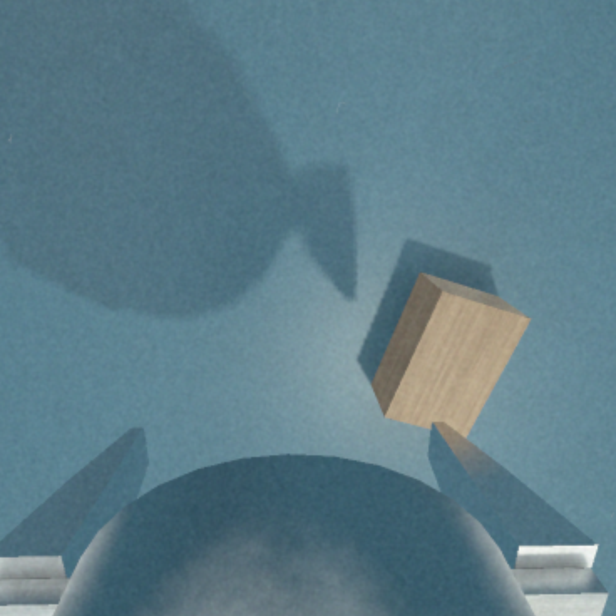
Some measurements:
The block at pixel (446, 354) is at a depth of 0.160 m.
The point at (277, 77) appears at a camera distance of 0.148 m.
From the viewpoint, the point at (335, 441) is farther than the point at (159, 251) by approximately 0.034 m.
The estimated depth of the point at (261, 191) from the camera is 0.160 m.
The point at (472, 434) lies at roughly 0.202 m from the camera.
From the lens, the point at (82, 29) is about 0.139 m away.
